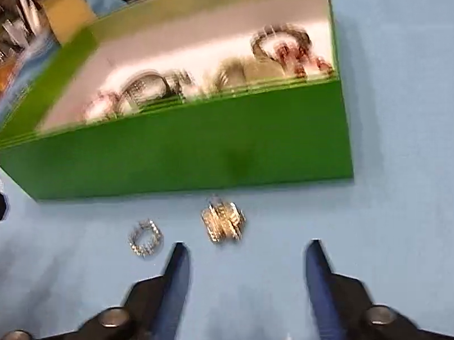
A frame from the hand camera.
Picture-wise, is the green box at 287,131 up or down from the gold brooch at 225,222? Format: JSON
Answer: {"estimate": "up"}
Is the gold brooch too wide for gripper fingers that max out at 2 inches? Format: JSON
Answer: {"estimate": false}
